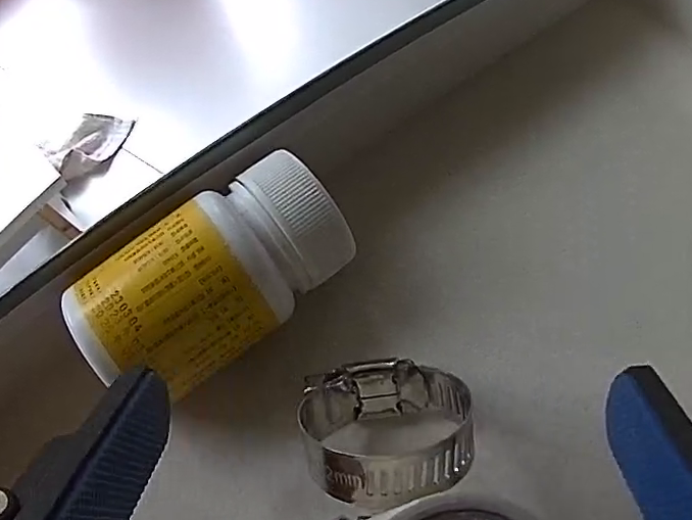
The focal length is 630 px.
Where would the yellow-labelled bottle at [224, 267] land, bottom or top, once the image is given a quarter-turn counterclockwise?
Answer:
bottom
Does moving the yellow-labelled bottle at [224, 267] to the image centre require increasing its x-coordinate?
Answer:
yes
